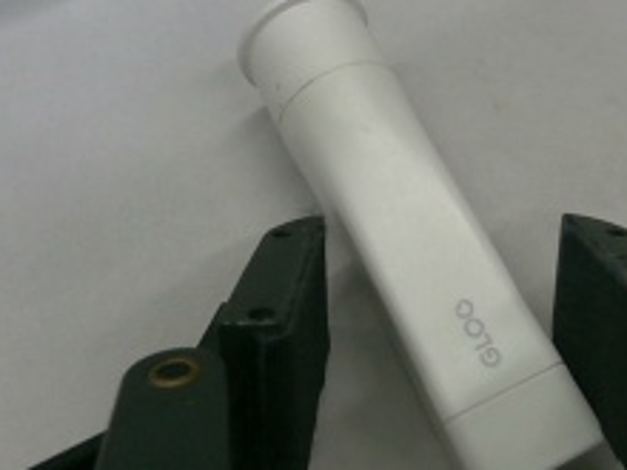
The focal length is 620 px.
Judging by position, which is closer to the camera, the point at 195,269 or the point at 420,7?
the point at 195,269

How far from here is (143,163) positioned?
0.129 metres

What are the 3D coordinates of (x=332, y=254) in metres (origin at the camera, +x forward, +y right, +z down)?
(0.116, 0.004, 0.004)

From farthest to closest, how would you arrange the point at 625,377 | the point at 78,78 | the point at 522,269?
the point at 78,78 > the point at 522,269 > the point at 625,377

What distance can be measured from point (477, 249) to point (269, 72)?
0.163ft

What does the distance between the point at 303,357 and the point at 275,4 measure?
0.067 metres

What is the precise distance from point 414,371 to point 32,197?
8.4 cm

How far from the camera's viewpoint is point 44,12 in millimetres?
150

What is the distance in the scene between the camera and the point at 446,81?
0.132 metres

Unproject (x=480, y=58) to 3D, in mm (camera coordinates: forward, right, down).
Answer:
(134, 37, -39)

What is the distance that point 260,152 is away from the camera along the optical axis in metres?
0.128

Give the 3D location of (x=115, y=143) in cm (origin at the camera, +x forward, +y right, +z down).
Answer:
(13.2, -4.0, -1.9)

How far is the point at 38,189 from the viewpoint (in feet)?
0.422

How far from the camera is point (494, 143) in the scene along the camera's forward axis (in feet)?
0.406

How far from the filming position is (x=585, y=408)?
0.079 m

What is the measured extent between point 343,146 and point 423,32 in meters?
0.054

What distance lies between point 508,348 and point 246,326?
38mm

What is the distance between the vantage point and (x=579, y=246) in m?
0.081

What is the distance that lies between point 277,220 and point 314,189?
17 millimetres

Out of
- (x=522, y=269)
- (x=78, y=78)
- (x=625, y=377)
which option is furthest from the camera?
(x=78, y=78)

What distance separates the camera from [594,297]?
0.253ft

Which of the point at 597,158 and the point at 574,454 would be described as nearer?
the point at 574,454

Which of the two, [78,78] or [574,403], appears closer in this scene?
[574,403]
